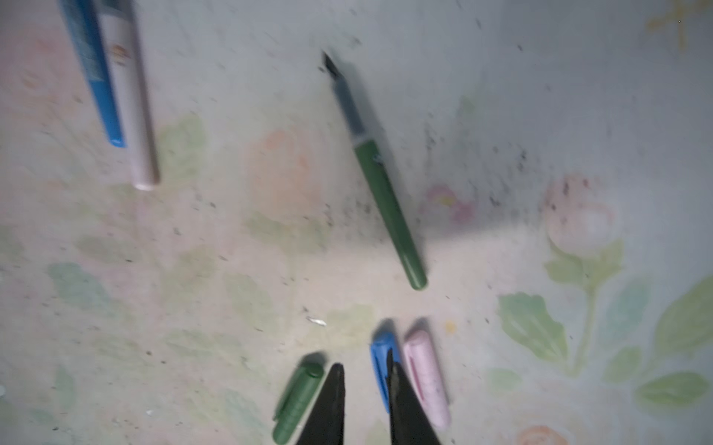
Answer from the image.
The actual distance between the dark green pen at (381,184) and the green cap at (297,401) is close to fourteen centimetres.
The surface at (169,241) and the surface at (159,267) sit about two centimetres from each other.
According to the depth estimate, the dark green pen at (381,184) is thirteen centimetres from the camera.
